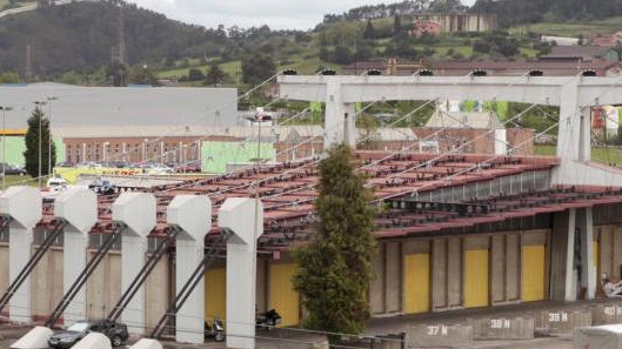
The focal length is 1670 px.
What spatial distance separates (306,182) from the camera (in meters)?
62.4

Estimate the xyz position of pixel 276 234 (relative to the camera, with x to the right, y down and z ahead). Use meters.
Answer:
(-1.09, 1.93, 54.05)

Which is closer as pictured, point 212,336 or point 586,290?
point 212,336

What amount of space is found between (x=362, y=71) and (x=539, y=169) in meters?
13.9

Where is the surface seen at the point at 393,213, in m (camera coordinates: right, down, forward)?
(2.88, 1.36, 58.60)

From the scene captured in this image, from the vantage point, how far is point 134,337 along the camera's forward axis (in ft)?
173

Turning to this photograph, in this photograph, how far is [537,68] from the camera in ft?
217

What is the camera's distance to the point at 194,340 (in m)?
51.2

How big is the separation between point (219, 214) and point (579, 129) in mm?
19501

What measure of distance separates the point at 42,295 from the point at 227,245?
8.50m

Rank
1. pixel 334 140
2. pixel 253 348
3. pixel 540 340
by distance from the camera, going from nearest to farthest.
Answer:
pixel 253 348 → pixel 540 340 → pixel 334 140

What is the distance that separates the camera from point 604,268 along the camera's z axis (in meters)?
66.0

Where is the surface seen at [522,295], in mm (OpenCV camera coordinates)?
(8055, 4616, 63394)

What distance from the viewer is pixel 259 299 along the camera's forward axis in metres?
55.0

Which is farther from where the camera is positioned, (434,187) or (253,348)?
(434,187)

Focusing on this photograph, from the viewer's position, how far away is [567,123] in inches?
2531

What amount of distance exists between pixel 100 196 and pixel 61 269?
10.4 m

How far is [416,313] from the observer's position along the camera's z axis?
194 feet

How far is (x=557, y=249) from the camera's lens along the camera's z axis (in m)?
64.0

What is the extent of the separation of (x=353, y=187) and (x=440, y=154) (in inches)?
772

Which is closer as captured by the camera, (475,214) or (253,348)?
(253,348)

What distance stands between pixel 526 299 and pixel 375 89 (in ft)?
35.3

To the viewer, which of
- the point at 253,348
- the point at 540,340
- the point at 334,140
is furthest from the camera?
the point at 334,140
